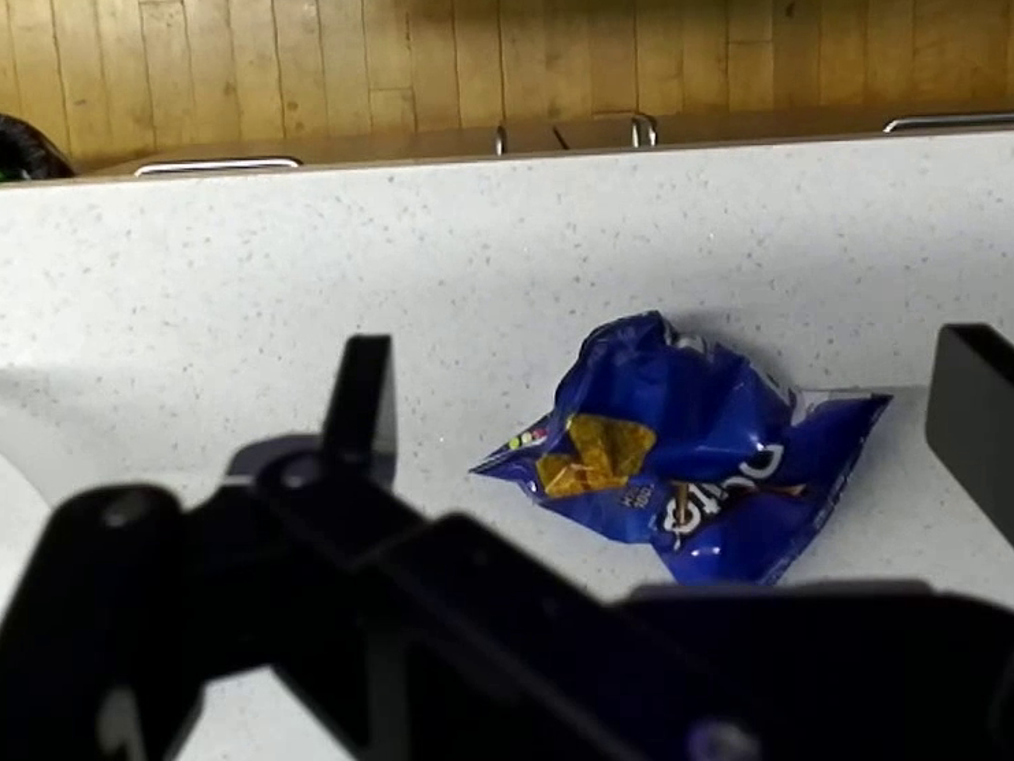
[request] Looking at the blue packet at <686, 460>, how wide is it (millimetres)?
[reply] about 129 millimetres
